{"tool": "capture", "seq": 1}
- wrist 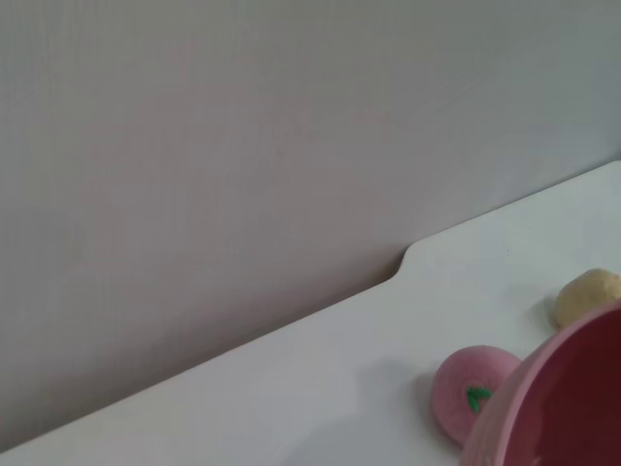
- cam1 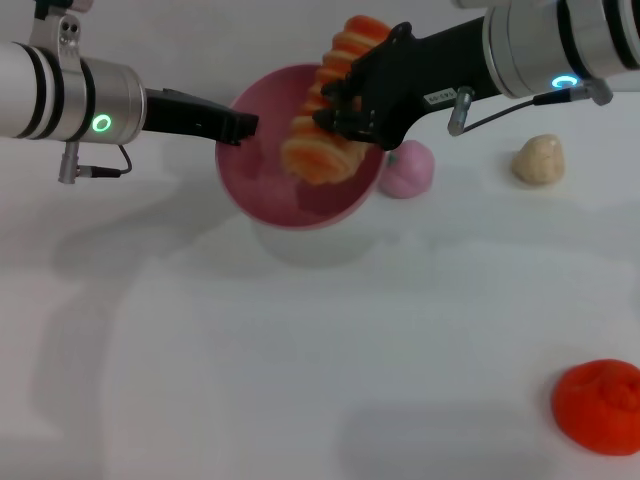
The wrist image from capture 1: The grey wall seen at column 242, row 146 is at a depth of 32 cm.
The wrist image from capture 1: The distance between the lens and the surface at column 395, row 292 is 47 cm.
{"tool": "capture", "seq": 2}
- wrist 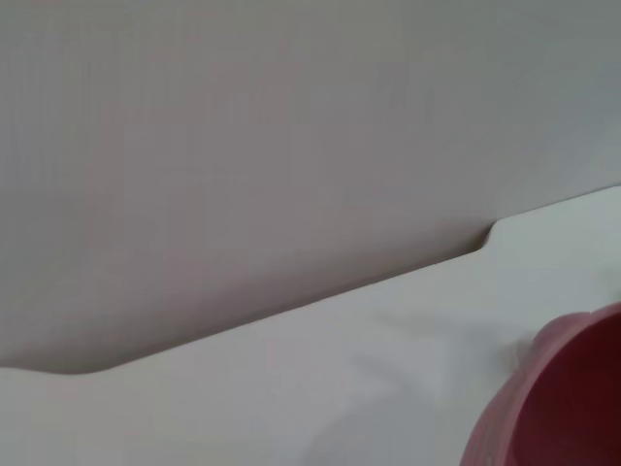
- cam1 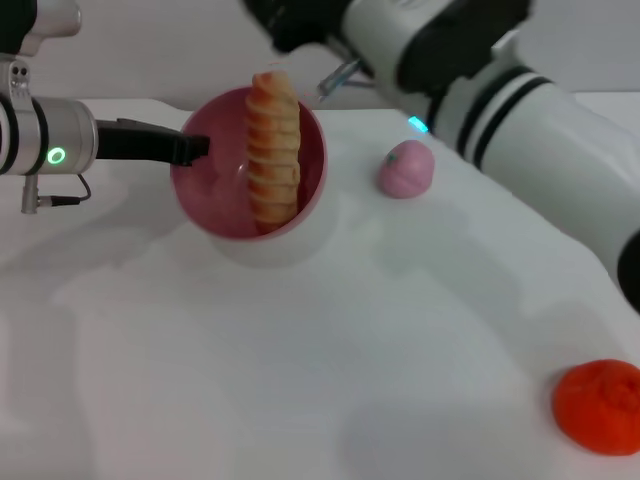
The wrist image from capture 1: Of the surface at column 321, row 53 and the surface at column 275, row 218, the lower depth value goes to the surface at column 321, row 53.
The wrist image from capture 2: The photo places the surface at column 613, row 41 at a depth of 44 cm.
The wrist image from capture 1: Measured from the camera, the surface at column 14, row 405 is 33 cm away.
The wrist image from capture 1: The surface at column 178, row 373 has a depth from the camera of 42 cm.
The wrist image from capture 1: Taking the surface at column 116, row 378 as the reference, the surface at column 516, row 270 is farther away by 15 cm.
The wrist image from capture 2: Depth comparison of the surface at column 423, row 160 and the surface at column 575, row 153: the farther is the surface at column 575, row 153.
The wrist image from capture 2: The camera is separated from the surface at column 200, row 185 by 30 cm.
